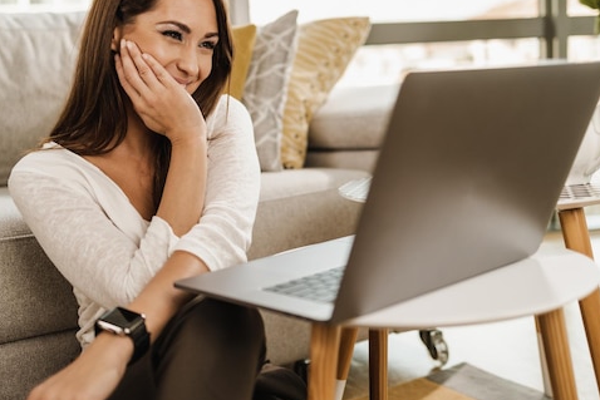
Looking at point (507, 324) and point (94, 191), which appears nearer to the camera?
point (94, 191)

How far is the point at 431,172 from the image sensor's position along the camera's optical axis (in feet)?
2.43

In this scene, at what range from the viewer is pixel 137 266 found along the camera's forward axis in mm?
1106

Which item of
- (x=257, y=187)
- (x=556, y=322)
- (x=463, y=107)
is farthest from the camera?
(x=257, y=187)

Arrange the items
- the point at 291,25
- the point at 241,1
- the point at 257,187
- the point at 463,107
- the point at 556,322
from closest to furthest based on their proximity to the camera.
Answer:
the point at 463,107, the point at 556,322, the point at 257,187, the point at 291,25, the point at 241,1

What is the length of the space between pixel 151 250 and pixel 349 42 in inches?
53.3

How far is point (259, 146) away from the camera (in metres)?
2.06

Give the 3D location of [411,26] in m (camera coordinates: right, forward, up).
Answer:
(0.42, 3.17, 0.66)

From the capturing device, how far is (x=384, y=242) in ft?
2.40

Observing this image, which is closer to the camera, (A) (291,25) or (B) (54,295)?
(B) (54,295)

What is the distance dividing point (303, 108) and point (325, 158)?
152mm

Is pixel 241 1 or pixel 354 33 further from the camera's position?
pixel 241 1

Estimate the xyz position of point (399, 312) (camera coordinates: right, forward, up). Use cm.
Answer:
(9, 78, -10)

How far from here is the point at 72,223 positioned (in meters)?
1.13

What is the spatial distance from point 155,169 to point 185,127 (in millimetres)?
155

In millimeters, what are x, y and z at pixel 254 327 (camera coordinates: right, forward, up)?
(-53, 980, -149)

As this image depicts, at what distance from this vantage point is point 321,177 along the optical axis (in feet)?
6.46

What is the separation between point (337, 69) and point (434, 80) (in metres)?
1.65

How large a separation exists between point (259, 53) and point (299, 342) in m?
0.76

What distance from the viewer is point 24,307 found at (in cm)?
149

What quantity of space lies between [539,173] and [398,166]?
0.26 meters

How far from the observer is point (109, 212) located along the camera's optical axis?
3.99ft

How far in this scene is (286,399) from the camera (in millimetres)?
1146
